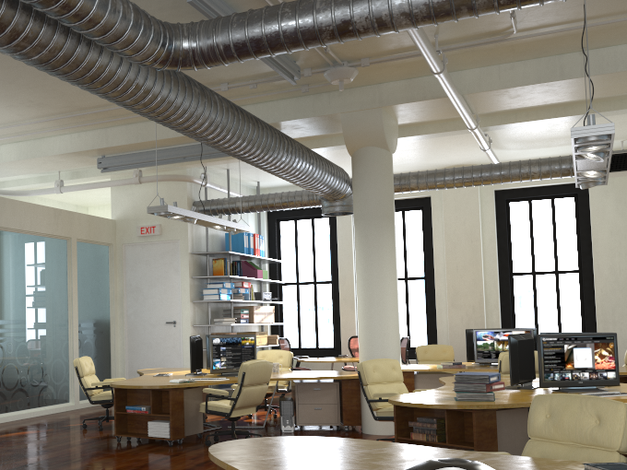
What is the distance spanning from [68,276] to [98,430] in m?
3.81

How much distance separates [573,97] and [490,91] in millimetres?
1221

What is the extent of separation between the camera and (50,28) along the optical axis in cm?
536

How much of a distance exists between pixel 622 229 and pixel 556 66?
709 centimetres

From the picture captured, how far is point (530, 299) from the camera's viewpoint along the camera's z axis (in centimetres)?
2428

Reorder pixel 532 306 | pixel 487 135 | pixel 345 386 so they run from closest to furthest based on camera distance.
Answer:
1. pixel 345 386
2. pixel 487 135
3. pixel 532 306

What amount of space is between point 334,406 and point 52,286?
5310mm

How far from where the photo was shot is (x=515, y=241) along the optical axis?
24424 mm

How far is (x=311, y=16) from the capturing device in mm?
5801

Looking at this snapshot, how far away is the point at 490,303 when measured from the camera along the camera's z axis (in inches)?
675

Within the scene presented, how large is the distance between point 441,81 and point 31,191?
875cm

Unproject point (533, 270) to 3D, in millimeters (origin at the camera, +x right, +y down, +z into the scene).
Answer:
(4090, 711, 17289)

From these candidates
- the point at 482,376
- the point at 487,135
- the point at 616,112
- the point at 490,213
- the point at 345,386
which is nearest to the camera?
the point at 482,376

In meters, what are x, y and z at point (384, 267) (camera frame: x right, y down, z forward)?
(0.86, 0.43, 11.04)

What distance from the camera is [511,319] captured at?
17.2 metres

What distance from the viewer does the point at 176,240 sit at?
1511cm

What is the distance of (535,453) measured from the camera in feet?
16.7

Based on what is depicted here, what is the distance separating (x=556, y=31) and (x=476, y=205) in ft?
26.0

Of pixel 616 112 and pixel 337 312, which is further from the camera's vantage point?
pixel 337 312

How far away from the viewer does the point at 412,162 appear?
1658 cm

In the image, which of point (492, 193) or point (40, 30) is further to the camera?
point (492, 193)

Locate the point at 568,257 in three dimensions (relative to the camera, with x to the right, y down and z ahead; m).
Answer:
(6.63, 0.65, 24.40)
